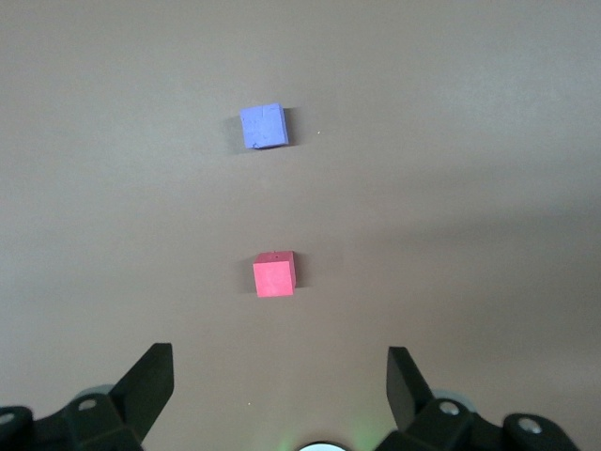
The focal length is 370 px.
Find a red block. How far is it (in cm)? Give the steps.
Location: (274, 267)
Opposite edges: (273, 252), (276, 296)
Size in the image = √((276 − 273)² + (296 − 252)²) = 44 px
Physical size ≈ 7.7 cm
Depth = focal length × physical size ÷ size in the image = 370 × 7.7 ÷ 44 = 64.8 cm
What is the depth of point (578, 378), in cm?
66.4
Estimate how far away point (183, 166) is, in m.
0.624
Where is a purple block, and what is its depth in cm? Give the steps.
Location: (264, 122)
Opposite edges: (260, 105), (267, 147)
Size in the image = √((267 − 260)² + (147 − 105)²) = 43 px
Physical size ≈ 6.2 cm
Depth = focal length × physical size ÷ size in the image = 370 × 6.2 ÷ 43 = 53.3 cm
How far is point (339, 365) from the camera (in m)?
0.685
